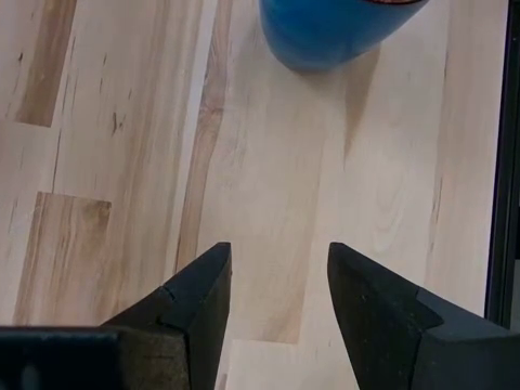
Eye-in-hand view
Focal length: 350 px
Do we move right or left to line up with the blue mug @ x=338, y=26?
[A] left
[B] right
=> [B] right
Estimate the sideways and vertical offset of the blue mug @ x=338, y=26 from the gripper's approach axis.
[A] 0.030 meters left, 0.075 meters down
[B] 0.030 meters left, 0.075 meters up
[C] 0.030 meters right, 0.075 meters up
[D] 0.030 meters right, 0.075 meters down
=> [C] 0.030 meters right, 0.075 meters up
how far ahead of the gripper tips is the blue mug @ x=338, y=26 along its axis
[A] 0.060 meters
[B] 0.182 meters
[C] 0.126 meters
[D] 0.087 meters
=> [D] 0.087 meters
